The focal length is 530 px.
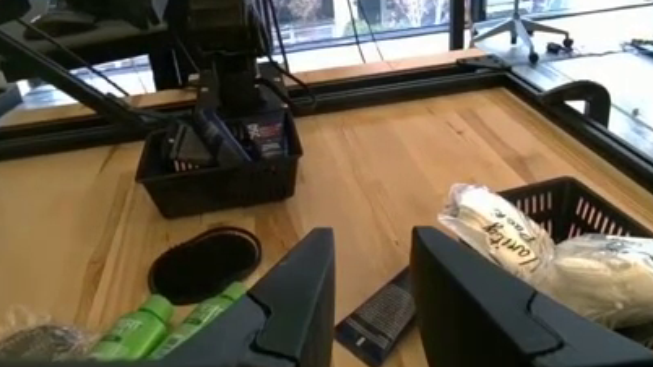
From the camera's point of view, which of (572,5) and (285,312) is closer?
(285,312)

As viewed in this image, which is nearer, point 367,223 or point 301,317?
point 301,317

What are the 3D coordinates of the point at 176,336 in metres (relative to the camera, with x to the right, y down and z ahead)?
(-0.097, 0.099, 0.348)

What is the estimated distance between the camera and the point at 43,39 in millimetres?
914

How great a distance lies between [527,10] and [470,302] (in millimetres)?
3888

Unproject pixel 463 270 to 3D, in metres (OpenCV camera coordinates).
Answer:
(0.022, 0.014, 0.083)

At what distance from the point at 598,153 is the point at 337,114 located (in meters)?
0.32

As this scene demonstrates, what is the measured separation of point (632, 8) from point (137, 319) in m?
4.12

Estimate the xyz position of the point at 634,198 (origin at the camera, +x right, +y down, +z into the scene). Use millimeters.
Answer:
(279, 14, 474)

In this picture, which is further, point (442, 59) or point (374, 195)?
point (442, 59)

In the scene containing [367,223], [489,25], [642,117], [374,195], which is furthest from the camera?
[489,25]

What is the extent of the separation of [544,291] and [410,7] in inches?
137.38

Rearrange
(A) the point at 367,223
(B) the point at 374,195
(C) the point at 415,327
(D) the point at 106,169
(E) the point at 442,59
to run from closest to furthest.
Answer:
(C) the point at 415,327 < (A) the point at 367,223 < (B) the point at 374,195 < (D) the point at 106,169 < (E) the point at 442,59

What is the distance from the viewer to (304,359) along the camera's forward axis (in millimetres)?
64

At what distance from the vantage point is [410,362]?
342 mm

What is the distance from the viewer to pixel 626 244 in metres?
0.30

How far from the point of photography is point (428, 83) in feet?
2.37

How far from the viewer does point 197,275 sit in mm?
429

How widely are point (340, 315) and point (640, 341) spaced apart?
0.614ft

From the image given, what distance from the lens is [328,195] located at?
52.4 cm

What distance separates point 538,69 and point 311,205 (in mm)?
2808

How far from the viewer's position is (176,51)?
99.9 cm

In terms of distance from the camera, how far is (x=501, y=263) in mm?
322
